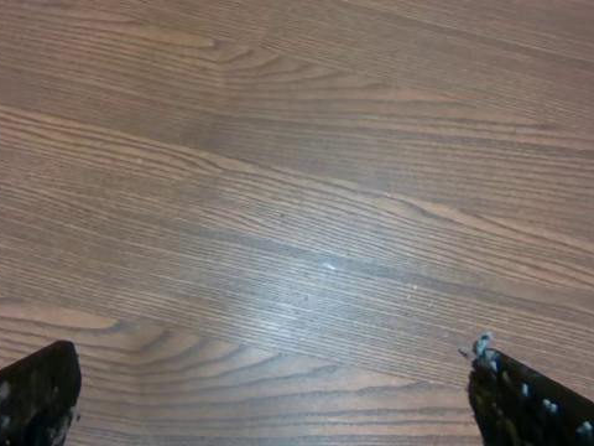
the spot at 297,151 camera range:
39 cm
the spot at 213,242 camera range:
35 cm
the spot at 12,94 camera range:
36 cm
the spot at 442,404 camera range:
34 cm
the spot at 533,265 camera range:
39 cm
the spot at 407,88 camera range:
43 cm
